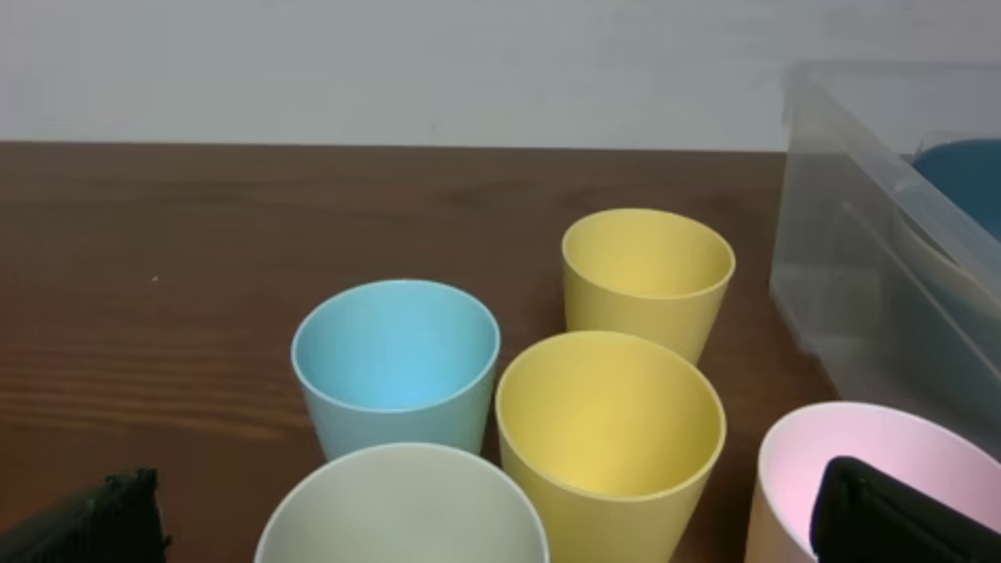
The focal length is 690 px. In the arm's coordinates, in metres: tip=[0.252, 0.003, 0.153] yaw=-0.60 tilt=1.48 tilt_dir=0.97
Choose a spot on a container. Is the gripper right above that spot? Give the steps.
Container: at (945, 338)
Where the gripper would land: below the image
Gap right in the image: about 0.172 m
Gap up in the image: about 0.130 m
Image right, in the arm's axes = (cos(yaw), sin(yaw)) = (cos(-0.60), sin(-0.60)) = (0.825, -0.565)
Image up, in the arm's axes = (-sin(yaw), cos(yaw)) = (0.565, 0.825)
Move = gap right * image right + gap up * image up = 0.172 * (0.825, -0.565) + 0.130 * (0.565, 0.825) = (0.215, 0.010) m
Goal = tip + move = (0.252, 0.003) + (0.215, 0.010) = (0.467, 0.013) m
Length of the move = sqrt(0.215^2 + 0.010^2) = 0.215 m
Lined up (within 0.02 m)? 0.215 >= 0.02, so no
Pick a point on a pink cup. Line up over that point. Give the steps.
Pink cup: at (888, 437)
Where the gripper would land: below the image
Gap right in the image: about 0.139 m
Gap up in the image: about 0.096 m
Image right, in the arm's axes = (cos(yaw), sin(yaw)) = (cos(-0.60), sin(-0.60)) = (0.825, -0.565)
Image up, in the arm's axes = (-sin(yaw), cos(yaw)) = (0.565, 0.825)
Move = gap right * image right + gap up * image up = 0.139 * (0.825, -0.565) + 0.096 * (0.565, 0.825) = (0.169, 0.001) m
Goal = tip + move = (0.252, 0.003) + (0.169, 0.001) = (0.421, 0.004) m
Length of the move = sqrt(0.169^2 + 0.001^2) = 0.169 m
Lined up already (within 0.02 m)? 0.169 >= 0.02, so no
